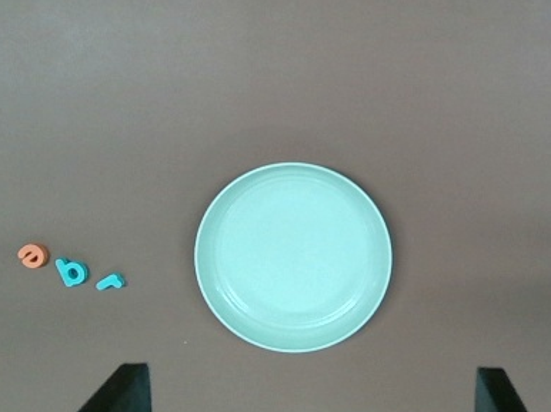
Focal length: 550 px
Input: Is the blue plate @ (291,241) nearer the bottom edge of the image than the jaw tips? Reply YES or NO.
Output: NO
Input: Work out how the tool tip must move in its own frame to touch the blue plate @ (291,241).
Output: left by 50 mm / down by 52 mm / forward by 406 mm
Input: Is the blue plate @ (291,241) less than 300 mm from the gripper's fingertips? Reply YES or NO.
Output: NO
